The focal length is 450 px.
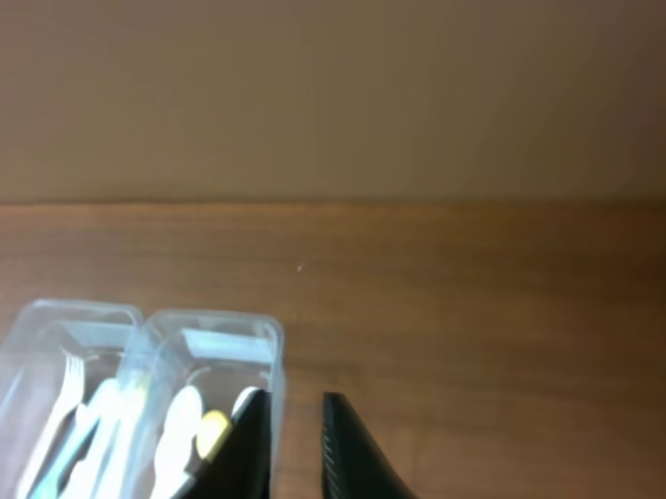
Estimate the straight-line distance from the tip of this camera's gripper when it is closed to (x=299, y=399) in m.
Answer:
0.38

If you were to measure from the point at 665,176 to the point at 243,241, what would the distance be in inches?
19.72

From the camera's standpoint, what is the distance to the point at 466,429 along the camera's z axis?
432 millimetres

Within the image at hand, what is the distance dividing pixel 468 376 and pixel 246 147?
35.3 centimetres

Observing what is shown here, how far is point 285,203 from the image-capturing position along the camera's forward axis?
605 millimetres

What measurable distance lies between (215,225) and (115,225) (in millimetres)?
142

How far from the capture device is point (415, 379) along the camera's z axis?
1.513ft

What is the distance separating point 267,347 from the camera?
0.44 m

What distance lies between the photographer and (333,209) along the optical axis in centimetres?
59.5

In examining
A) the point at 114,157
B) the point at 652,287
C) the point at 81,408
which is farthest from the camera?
the point at 114,157

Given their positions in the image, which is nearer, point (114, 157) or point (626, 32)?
point (626, 32)

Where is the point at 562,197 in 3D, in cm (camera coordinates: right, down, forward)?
(28.4, -6.5, 58.2)

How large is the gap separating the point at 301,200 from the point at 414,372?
269 mm

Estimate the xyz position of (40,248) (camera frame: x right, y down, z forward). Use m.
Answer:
(-0.395, -0.001, 0.574)

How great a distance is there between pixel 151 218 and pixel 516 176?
47.1 cm

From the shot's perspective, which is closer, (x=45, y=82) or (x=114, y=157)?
(x=45, y=82)

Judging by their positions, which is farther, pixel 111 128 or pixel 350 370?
pixel 111 128

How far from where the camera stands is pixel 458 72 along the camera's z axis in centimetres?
44.1

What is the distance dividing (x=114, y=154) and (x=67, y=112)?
73 mm

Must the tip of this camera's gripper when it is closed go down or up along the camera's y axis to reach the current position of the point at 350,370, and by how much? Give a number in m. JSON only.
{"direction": "down", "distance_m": 0.090}

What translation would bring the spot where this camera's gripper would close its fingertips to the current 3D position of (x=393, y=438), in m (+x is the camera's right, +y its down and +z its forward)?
(0.064, 0.143, 0.333)

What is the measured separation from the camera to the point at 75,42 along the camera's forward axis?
42.3 cm

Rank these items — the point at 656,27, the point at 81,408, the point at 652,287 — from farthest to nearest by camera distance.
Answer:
1. the point at 652,287
2. the point at 81,408
3. the point at 656,27

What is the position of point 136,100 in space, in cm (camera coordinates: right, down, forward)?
(-21.9, -16.6, 48.2)

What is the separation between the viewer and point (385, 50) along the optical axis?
0.42m

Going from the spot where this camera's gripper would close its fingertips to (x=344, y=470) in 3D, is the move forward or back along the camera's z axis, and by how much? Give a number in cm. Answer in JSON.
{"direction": "back", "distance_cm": 3.3}

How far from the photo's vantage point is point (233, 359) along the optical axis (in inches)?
18.52
